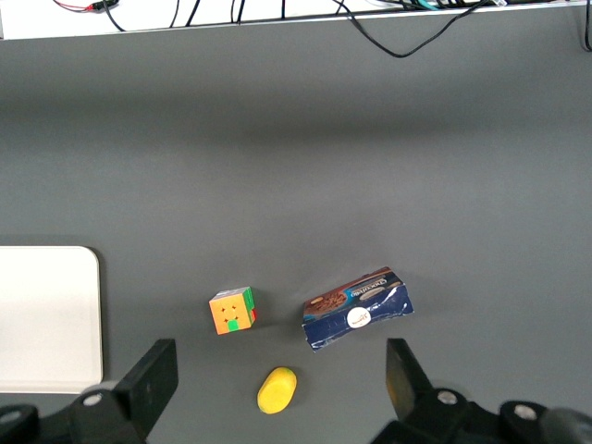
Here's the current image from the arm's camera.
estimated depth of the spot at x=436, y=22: 599 mm
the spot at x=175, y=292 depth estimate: 629 mm
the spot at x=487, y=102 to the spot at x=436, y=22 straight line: 154 mm
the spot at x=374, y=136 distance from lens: 612 mm
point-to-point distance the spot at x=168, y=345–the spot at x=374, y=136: 540 mm
